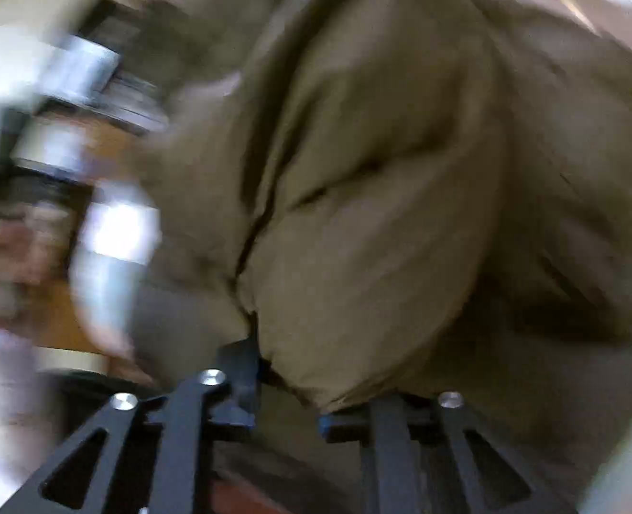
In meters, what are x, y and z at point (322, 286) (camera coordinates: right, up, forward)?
(0.002, -0.007, 0.068)

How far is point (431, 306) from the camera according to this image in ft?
0.216

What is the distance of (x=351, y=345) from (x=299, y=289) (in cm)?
1.9

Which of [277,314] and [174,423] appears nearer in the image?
[174,423]

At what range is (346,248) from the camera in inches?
2.54

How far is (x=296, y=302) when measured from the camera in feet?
0.239

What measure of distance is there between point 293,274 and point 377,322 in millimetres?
24

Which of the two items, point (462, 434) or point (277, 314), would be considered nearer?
point (462, 434)

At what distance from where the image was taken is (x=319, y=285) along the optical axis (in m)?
0.068

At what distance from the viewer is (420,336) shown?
0.216 feet

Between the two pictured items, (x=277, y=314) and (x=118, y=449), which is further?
(x=277, y=314)

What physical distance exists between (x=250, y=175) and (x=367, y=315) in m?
0.049

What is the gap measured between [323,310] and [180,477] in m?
0.050

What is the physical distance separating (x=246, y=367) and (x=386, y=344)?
0.138 feet

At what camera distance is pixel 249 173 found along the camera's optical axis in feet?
0.258

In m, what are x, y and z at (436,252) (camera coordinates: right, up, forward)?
(0.028, 0.001, 0.064)

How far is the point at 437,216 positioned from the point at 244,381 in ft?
0.214

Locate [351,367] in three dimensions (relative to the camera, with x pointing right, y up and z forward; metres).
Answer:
(0.009, -0.026, 0.066)

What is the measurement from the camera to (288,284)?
7.4 cm

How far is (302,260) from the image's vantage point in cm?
7.1

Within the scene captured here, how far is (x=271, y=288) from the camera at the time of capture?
0.079m
